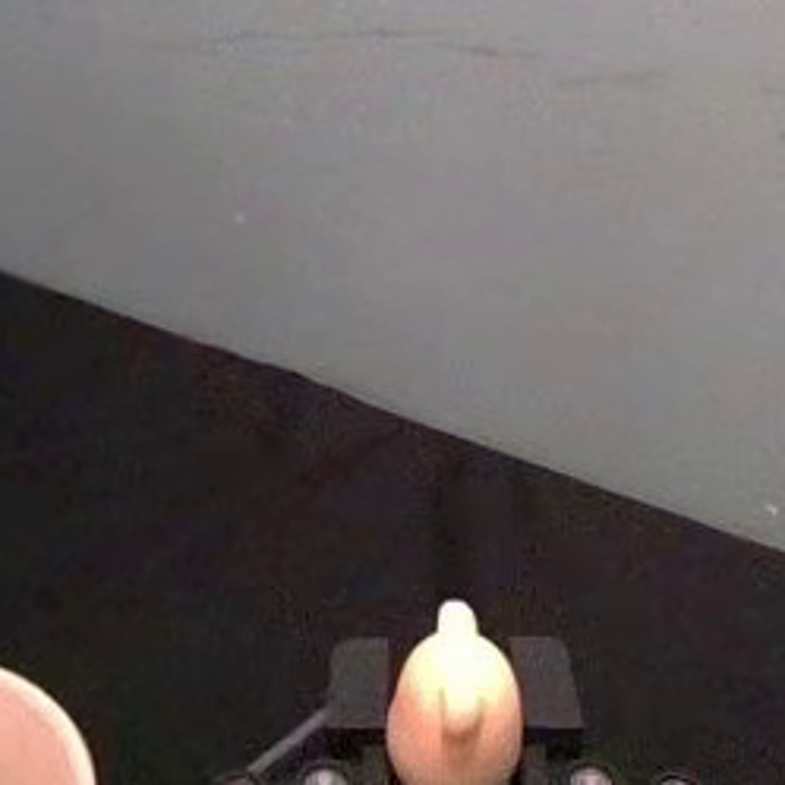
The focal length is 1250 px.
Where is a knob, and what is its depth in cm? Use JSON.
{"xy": [449, 704], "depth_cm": 13.7}
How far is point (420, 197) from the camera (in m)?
0.547
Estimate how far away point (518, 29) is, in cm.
48.7
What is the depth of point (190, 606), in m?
0.455
